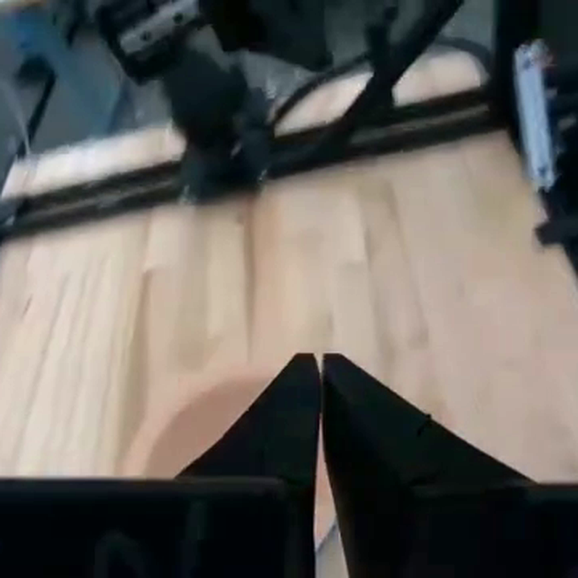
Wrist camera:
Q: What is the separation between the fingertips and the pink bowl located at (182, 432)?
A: 14.5 inches
